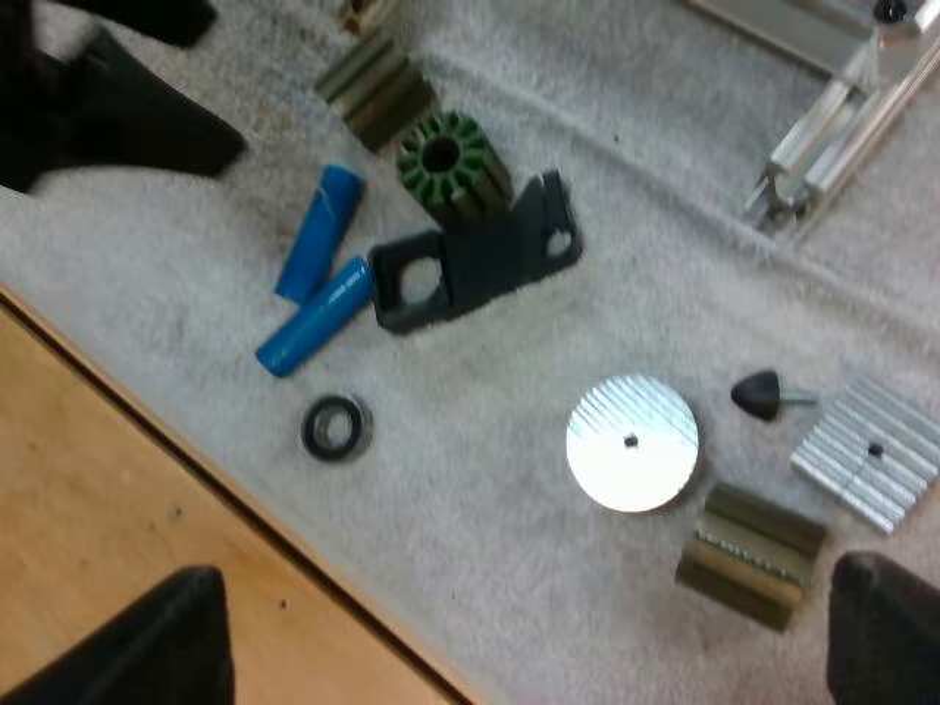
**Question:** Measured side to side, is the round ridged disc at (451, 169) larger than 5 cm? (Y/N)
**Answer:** N

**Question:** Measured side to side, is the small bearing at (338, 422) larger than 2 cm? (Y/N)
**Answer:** Y

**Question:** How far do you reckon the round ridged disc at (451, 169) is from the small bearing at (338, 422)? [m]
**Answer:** 0.122 m

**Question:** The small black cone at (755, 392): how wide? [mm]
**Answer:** 18 mm

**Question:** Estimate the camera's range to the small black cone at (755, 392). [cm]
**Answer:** 33.6 cm

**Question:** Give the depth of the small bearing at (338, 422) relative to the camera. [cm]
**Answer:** 39.9 cm

